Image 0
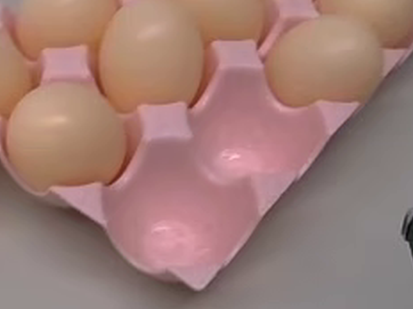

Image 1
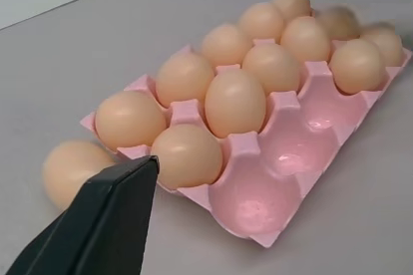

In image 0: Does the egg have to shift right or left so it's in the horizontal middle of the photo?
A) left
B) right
B
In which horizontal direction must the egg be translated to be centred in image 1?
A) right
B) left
A
